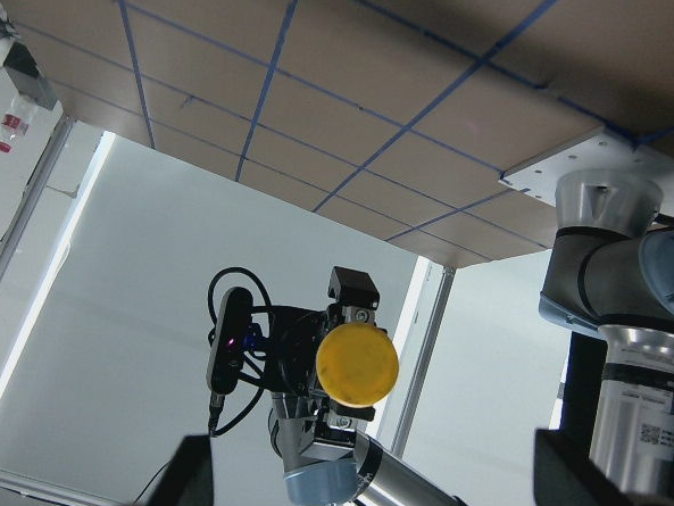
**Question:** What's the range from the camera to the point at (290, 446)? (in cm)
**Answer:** 52 centimeters

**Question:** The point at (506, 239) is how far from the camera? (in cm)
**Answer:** 125 centimeters

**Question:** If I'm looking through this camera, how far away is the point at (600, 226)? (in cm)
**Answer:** 79 centimeters

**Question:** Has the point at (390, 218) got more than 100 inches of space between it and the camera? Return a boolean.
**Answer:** False

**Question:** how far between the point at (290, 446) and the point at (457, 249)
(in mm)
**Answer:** 1025 millimeters

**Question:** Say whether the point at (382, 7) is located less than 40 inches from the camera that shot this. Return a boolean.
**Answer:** True

